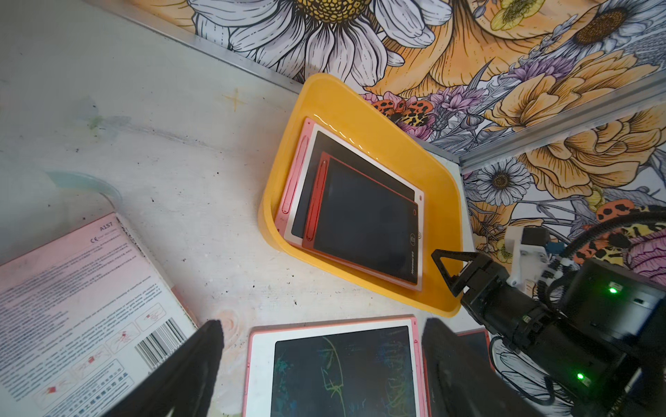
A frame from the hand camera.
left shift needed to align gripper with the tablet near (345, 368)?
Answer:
No
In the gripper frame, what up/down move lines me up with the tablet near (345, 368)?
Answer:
Down 23.6 cm
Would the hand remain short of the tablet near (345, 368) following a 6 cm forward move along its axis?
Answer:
Yes
